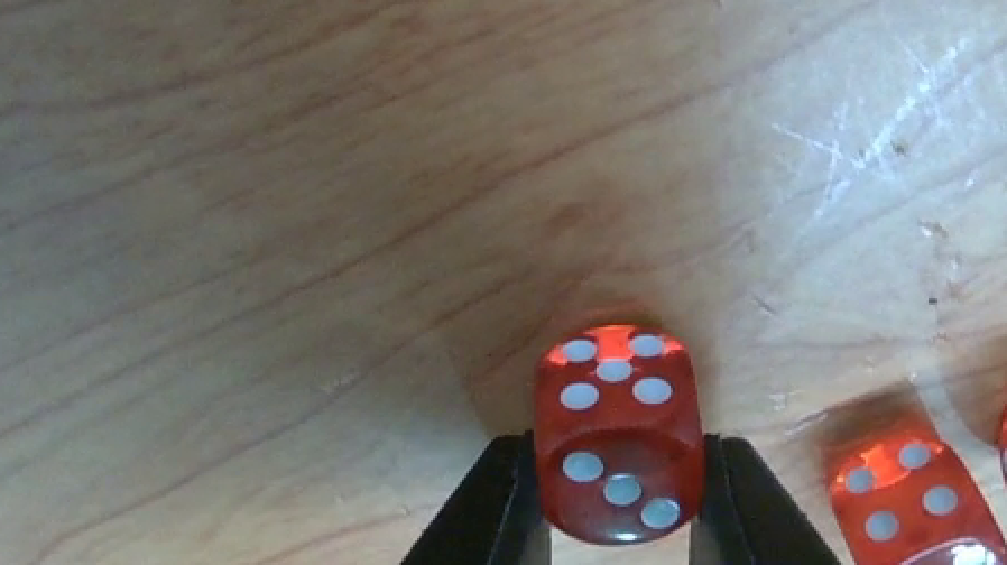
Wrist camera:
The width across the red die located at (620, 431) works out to 1.6 cm.
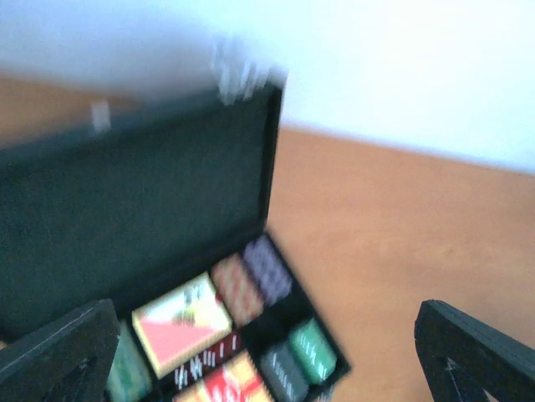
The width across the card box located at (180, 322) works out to 9.5 cm.
